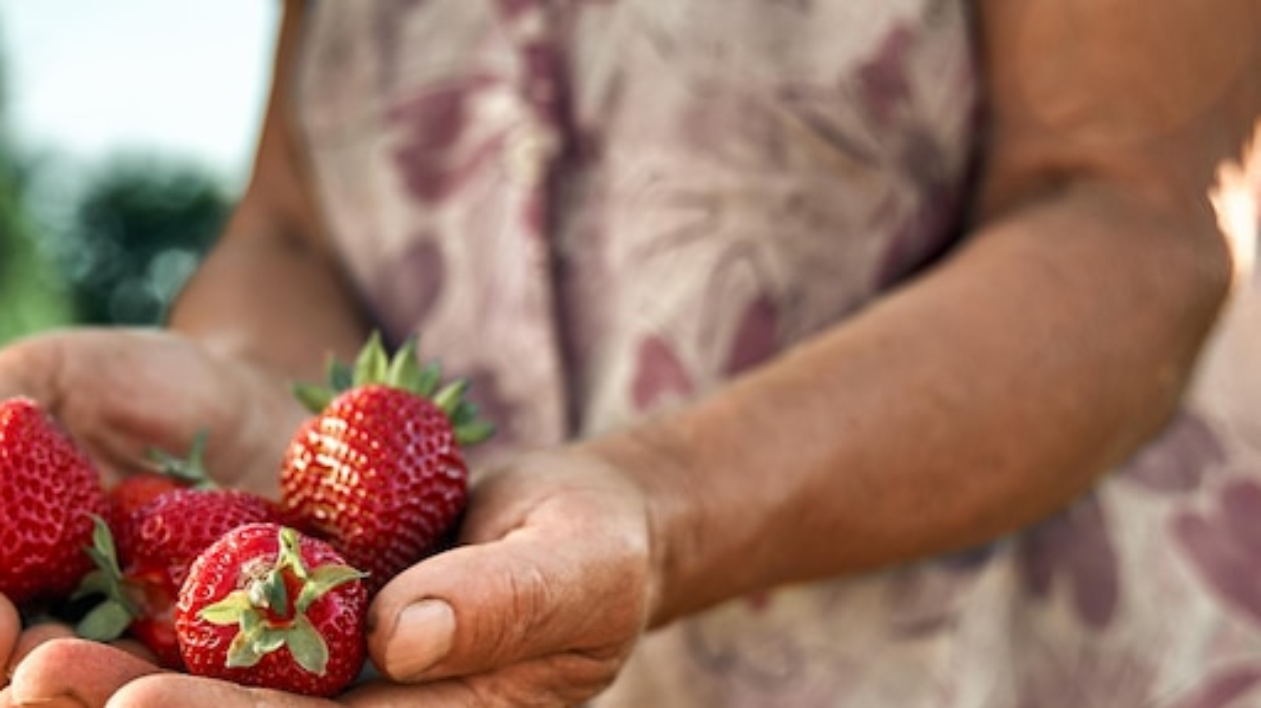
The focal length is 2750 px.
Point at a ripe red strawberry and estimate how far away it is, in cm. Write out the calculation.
Position in the image: (381, 460)
Opposite edges: (371, 588), (410, 341)
Size in pixels = √((410 − 371)² + (588 − 341)²) = 250 px
True size ≈ 5.0 cm
Depth = focal length × true size ÷ size in pixels = 2750 × 5.0 ÷ 250 = 55.0 cm
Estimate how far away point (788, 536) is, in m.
0.533
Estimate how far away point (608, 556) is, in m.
0.488
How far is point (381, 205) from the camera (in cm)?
62.8
